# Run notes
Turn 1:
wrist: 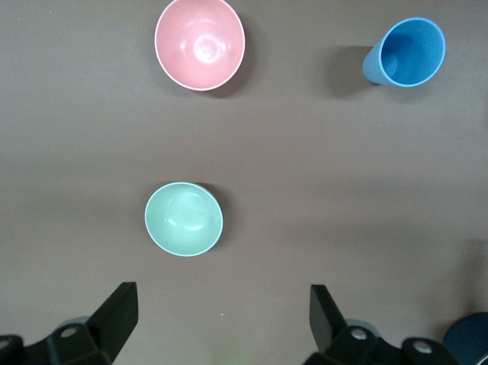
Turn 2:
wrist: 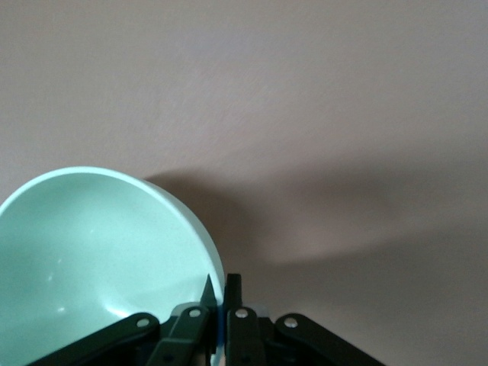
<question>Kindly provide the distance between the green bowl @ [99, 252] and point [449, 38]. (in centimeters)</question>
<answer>24.4</answer>
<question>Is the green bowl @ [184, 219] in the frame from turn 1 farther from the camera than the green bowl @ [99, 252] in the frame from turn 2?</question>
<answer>yes</answer>
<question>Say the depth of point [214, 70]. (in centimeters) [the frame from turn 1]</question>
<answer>47.8</answer>
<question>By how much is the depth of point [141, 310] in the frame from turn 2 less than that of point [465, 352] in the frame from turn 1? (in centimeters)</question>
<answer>33.5</answer>
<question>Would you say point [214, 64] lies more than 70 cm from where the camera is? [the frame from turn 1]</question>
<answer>no</answer>
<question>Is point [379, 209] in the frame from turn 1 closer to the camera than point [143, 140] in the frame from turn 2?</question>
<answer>no</answer>
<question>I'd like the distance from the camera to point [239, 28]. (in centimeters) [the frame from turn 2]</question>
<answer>18.3</answer>
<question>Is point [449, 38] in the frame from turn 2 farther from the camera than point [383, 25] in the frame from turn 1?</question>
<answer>no</answer>
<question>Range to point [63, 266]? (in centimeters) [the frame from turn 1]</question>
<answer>59.7</answer>
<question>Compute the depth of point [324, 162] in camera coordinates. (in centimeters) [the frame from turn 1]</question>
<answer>51.8</answer>
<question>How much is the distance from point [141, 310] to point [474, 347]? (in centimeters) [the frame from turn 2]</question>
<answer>21.4</answer>
